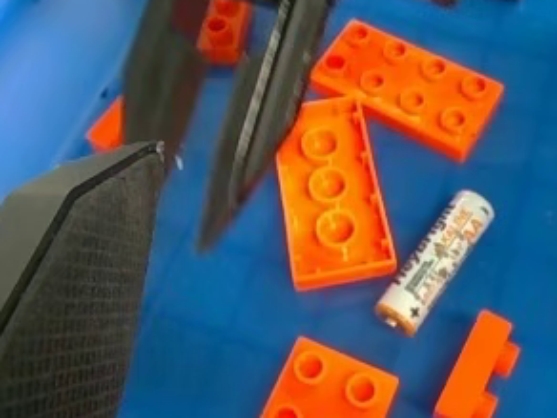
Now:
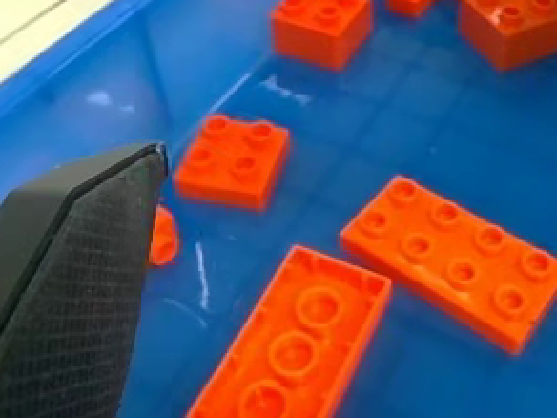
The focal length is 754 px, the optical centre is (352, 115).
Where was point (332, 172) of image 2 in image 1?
hidden
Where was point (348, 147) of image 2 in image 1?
out of view
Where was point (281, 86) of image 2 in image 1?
out of view
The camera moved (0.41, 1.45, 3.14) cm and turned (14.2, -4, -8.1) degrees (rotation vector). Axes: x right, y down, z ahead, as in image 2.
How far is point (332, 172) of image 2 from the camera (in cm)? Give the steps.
Same point in image 1: hidden, so can't triangulate
Estimated depth: about 25.3 cm
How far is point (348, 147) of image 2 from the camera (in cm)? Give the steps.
Same point in image 1: out of view, so can't triangulate
Estimated depth: about 26.1 cm
